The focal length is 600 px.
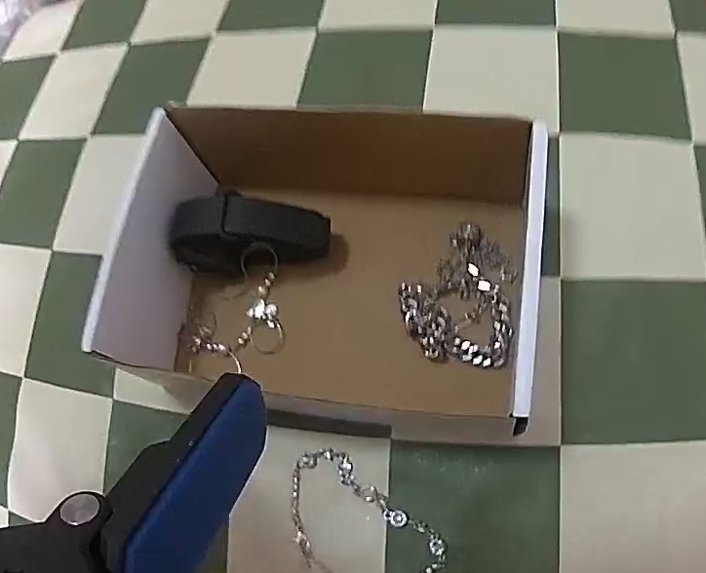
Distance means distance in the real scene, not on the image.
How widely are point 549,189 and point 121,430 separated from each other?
265mm

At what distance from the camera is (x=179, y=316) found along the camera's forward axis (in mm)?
313

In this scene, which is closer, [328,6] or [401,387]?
[401,387]

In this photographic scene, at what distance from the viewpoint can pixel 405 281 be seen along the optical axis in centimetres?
29.8

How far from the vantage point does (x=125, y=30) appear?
1.359 feet

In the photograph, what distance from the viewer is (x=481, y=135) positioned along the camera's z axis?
25.0 centimetres

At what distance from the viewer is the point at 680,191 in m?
0.280

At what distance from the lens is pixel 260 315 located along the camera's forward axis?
0.310 metres

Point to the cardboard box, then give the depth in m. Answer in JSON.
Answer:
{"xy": [533, 287], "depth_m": 0.208}

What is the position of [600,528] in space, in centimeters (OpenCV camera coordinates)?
(10.4, 11.3, 24.0)

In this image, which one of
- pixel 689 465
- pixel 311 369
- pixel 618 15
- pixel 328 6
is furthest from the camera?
pixel 328 6

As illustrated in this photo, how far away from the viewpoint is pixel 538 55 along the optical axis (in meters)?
0.328

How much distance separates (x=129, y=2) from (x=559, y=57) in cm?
34.0

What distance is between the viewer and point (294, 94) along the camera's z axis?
35.5cm

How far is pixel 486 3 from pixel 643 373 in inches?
9.83

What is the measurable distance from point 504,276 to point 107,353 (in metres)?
0.190

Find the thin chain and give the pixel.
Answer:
[363,521]

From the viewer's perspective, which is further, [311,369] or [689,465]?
[311,369]

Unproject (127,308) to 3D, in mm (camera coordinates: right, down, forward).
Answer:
(-106, 12, 268)
